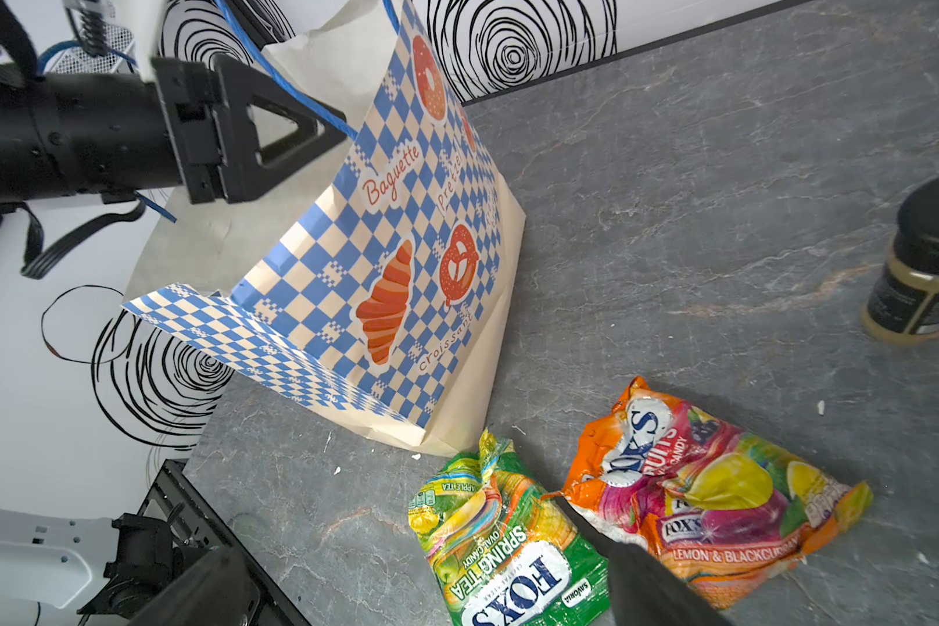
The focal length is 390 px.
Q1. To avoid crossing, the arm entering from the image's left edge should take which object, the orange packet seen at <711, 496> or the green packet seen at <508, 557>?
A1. The green packet

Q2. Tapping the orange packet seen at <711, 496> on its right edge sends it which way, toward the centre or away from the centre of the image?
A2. Toward the centre

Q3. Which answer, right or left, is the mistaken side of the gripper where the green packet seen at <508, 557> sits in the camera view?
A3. Left

